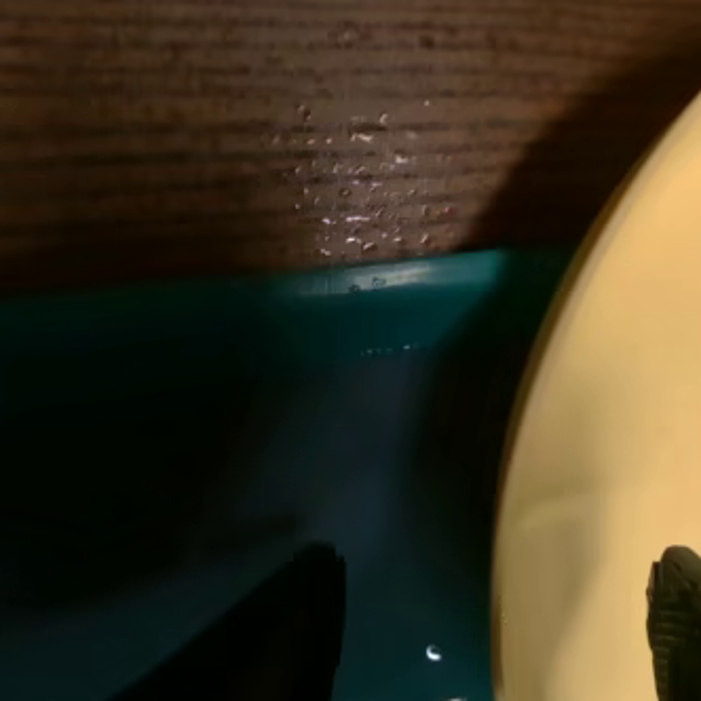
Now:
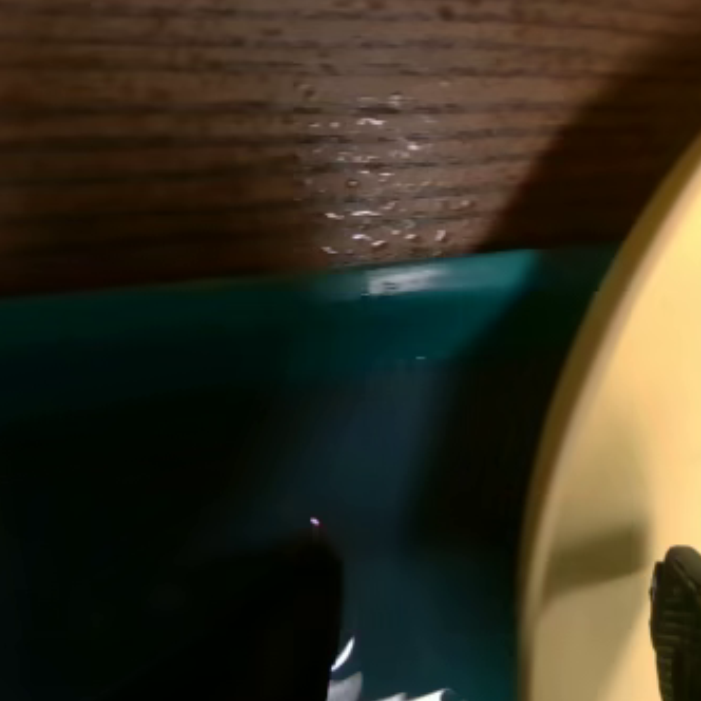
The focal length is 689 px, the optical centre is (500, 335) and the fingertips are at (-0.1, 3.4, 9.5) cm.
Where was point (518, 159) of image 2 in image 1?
[492, 170]
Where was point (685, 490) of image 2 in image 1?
[642, 465]
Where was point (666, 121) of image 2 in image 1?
[621, 135]
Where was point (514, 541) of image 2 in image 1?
[488, 515]
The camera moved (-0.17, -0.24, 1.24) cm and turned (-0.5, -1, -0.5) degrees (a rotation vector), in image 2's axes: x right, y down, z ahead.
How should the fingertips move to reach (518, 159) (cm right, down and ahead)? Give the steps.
In image 1: (492, 170)
Lens distortion: small
Without the rotation = (492, 170) rotated by (0.5, 1, 0.5) degrees = (505, 164)
Shift in x = 505 - 518 = -13 px
Pixels from centre = 505 - 500 = 5 px
Depth = (focal length * move right - pixels from centre * move ahead) / shift = (689 * (-0.17) - 5 * 1.24) / (-13) = (-117.13 - 6.2) / (-13) = -123.33 / (-13) = 9.5 cm
Right of the camera = (x - centre x) * depth / focal length = (518 - 500) * 9.5 / 689 = 0.2 cm
Down from the camera = (y - centre y) * depth / focal length = (159 - 335) * 9.5 / 689 = -2.4 cm
Offset = (right, down, depth) - fingertips = (0.2, -2.4, 9.5) - (-0.1, 3.4, 9.5) = (0.3, -5.8, 0.0) cm
Between the fingers? no
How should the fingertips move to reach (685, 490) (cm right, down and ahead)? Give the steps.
In image 1: (642, 465)
Lens distortion: small
Without the rotation = (642, 465) rotated by (0.5, 1, 0.5) degrees = (653, 461)
Shift in x = 653 - 685 = -32 px
Pixels from centre = 653 - 500 = 153 px
Depth = (focal length * move right - pixels from centre * move ahead) / shift = (689 * (-0.17) - 153 * 1.24) / (-32) = (-117.13 - 189.72) / (-32) = -306.85 / (-32) = 9.6 cm
Right of the camera = (x - centre x) * depth / focal length = (685 - 500) * 9.6 / 689 = 2.6 cm
Down from the camera = (y - centre y) * depth / focal length = (490 - 335) * 9.6 / 689 = 2.2 cm
Offset = (right, down, depth) - fingertips = (2.6, 2.2, 9.6) - (-0.1, 3.4, 9.5) = (2.7, -1.2, 0.1) cm
Between the fingers? maybe
